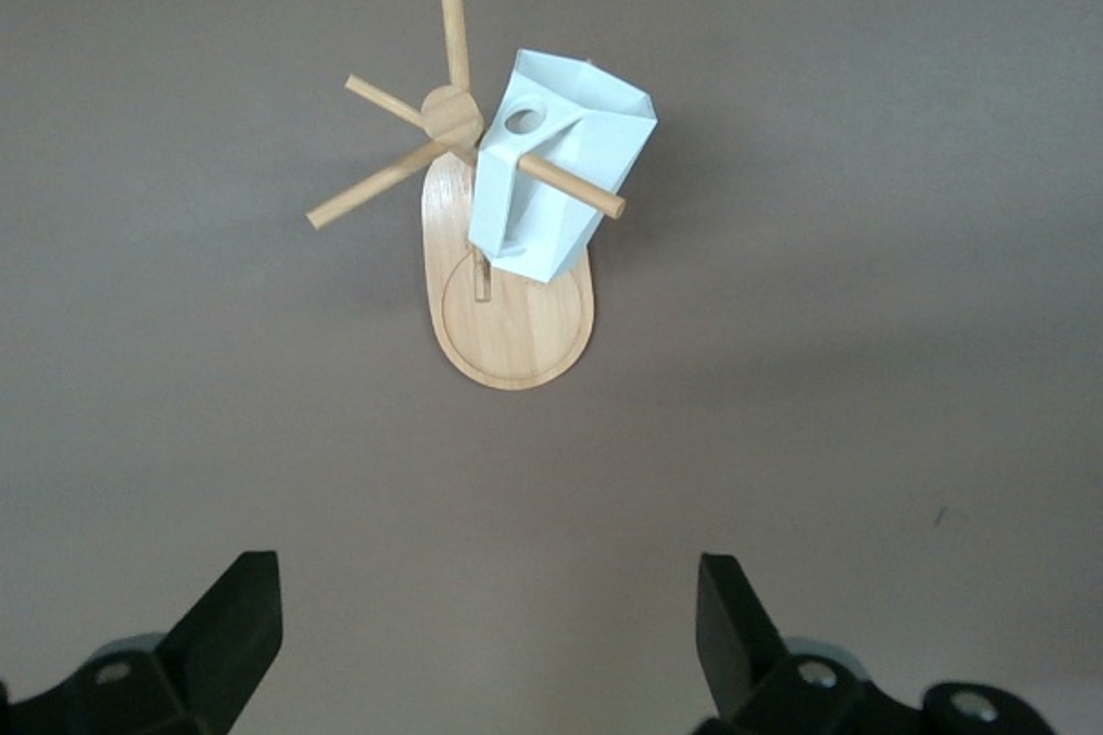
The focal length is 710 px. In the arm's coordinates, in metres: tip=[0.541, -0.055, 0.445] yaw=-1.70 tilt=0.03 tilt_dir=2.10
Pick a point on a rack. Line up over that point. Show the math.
Rack: pixel (512, 329)
Where the gripper would land: (532, 347)
Gap right in the image ≈ -0.017 m
Gap up in the image ≈ 0.016 m
Image right, in the arm's axes = (cos(yaw), sin(yaw)) = (cos(-1.70), sin(-1.70)) = (-0.129, -0.992)
Image up, in the arm's axes = (-sin(yaw), cos(yaw)) = (0.992, -0.129)
Move = gap right · image right + gap up · image up = -0.017 · (-0.129, -0.992) + 0.016 · (0.992, -0.129) = (0.018, 0.015) m
Target = tip + move = (0.541, -0.055) + (0.018, 0.015) = (0.559, -0.040) m
Distance to move = √(0.018² + 0.015²) = 0.023 m
Lined up to begin with (within 0.02 m)? 0.023 ≥ 0.02, so no
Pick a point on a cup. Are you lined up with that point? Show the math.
Cup: pixel (585, 125)
Where the gripper would land: (532, 347)
Gap right in the image ≈ 0.034 m
Gap up in the image ≈ 0.137 m
Image right, in the arm's axes = (cos(yaw), sin(yaw)) = (cos(-1.70), sin(-1.70)) = (-0.129, -0.992)
Image up, in the arm's axes = (-sin(yaw), cos(yaw)) = (0.992, -0.129)
Move = gap right · image right + gap up · image up = 0.034 · (-0.129, -0.992) + 0.137 · (0.992, -0.129) = (0.132, -0.051) m
Target = tip + move = (0.541, -0.055) + (0.132, -0.051) = (0.673, -0.106) m
Distance to move = √(0.132² + (-0.051)²) = 0.142 m
Lined up (within 0.02 m)? 0.142 ≥ 0.02, so no
